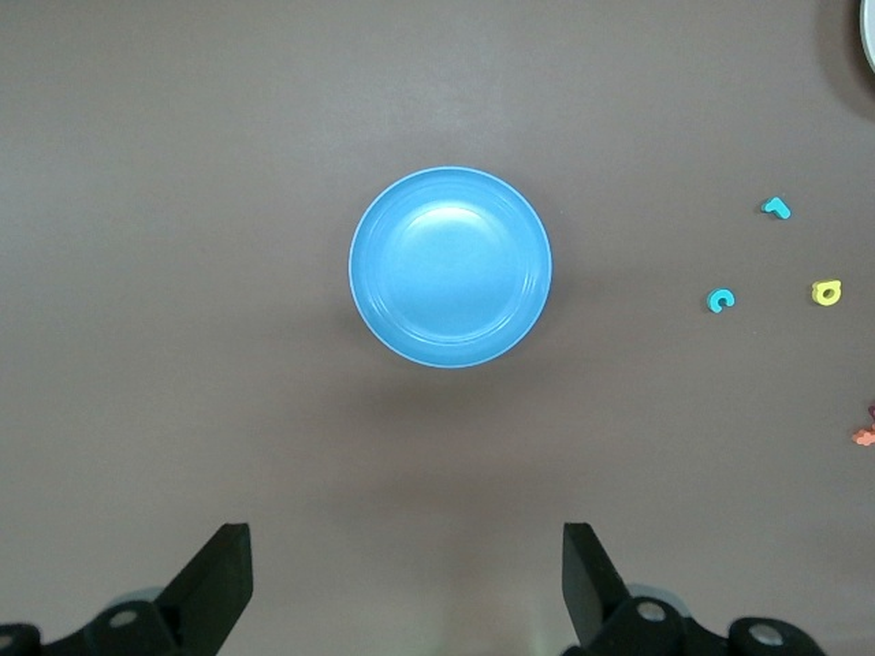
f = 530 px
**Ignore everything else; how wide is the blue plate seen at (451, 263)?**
About 197 mm.

